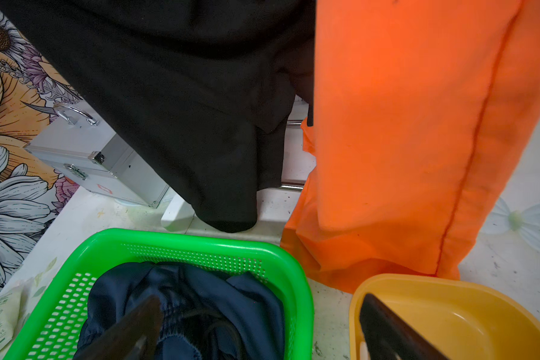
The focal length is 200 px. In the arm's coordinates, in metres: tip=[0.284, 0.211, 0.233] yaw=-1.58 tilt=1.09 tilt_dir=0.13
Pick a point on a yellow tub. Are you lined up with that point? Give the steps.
Yellow tub: pixel (466, 318)
Spot straight below the gripper: (295, 322)
Offset right in the picture ≈ 0.187 m
Offset up in the picture ≈ 0.008 m
Picture right, in the arm's axes = (cos(yaw), sin(yaw)) = (cos(-1.58), sin(-1.58)) = (-0.009, -1.000)
Picture up, in the arm's axes = (-sin(yaw), cos(yaw)) = (1.000, -0.009)
Move = offset right × picture right + offset up × picture up = 0.187 × (-0.009, -1.000) + 0.008 × (1.000, -0.009) = (0.006, -0.187) m
Goal = tip + move = (0.284, 0.211) + (0.006, -0.187) = (0.290, 0.024) m
Distance to move = √(0.006² + (-0.187)²) = 0.187 m
Lined up (within 0.02 m)? 0.187 ≥ 0.02, so no
